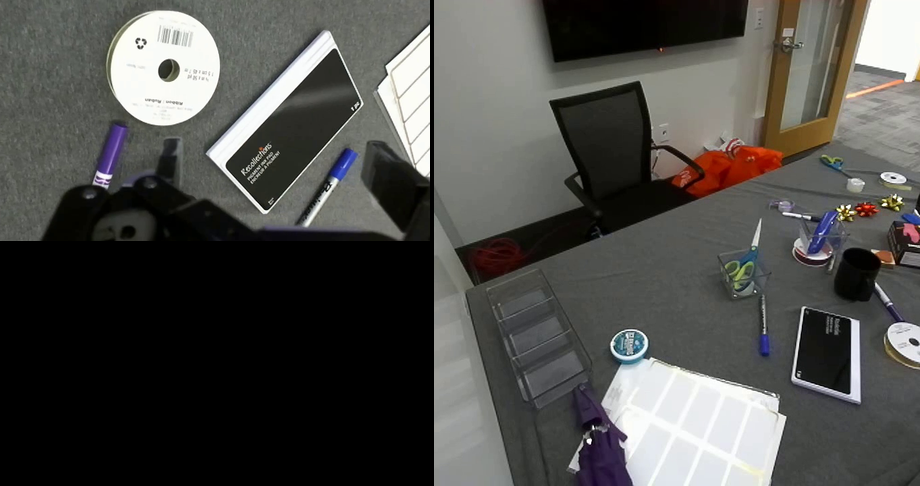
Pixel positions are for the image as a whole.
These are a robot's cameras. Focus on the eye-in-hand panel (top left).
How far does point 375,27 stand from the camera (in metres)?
0.442

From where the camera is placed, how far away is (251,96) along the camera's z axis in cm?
37.9

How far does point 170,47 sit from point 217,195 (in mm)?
187

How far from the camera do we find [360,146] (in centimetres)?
50.2

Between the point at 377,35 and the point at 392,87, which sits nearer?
the point at 377,35

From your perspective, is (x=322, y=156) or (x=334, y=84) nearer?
(x=334, y=84)

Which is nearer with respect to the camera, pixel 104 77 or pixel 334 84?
pixel 104 77

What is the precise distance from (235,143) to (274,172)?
0.236 feet

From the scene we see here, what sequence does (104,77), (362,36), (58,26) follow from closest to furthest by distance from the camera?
1. (58,26)
2. (104,77)
3. (362,36)

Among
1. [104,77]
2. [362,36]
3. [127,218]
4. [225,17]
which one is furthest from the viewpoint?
[362,36]

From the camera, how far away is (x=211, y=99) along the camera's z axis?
354mm

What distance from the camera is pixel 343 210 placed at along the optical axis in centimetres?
52.5

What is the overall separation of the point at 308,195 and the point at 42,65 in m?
0.368

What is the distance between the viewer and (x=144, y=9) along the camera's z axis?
0.966ft

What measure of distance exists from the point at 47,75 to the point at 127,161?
0.106 meters

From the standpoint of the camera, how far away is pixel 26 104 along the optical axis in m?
0.272

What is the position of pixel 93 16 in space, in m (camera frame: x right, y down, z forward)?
(-0.099, -0.086, 0.277)

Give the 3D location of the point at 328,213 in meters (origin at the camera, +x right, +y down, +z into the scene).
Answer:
(0.168, 0.138, 0.509)

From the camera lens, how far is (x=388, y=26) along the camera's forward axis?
17.86 inches

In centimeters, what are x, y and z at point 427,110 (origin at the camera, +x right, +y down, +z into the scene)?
(34.9, -1.6, 56.2)

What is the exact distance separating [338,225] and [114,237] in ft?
1.616

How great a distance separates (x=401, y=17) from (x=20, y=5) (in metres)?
0.452

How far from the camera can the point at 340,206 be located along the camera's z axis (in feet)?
1.701
